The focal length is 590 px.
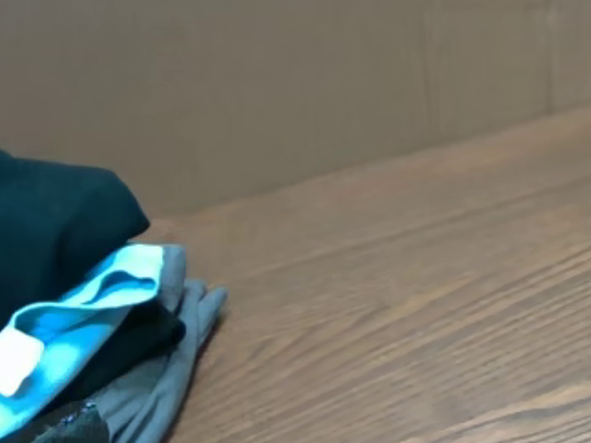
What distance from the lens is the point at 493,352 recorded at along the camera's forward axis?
1.125 ft

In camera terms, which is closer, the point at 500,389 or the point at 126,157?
the point at 500,389

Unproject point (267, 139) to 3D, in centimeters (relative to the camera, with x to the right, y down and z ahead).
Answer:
(-2.6, -8.2, 60.8)

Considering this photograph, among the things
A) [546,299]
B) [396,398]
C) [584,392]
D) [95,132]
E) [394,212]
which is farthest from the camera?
[95,132]

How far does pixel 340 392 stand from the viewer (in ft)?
1.144

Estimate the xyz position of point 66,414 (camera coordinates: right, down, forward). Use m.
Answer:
(-0.033, 0.028, 0.092)

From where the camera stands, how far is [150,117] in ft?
1.914

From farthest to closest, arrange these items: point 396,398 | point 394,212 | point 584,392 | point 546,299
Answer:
point 394,212, point 546,299, point 396,398, point 584,392

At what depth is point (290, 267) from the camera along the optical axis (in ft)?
1.597

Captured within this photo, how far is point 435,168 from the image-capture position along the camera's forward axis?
1.931 feet

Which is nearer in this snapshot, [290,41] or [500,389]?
[500,389]

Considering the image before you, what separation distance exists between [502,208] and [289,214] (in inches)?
7.87

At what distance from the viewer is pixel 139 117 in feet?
1.909

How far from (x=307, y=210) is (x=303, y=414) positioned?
0.260m

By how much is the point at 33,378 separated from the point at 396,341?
0.201 m

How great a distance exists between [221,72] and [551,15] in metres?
0.345

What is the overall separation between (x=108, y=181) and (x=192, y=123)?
23.8cm

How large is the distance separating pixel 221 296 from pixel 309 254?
91 mm

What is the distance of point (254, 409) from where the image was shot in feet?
1.168

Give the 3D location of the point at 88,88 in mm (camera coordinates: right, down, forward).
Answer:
(-181, -119, 565)

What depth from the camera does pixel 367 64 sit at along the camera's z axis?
1.929 ft

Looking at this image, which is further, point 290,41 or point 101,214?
point 290,41

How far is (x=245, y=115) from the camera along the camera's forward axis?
594 millimetres
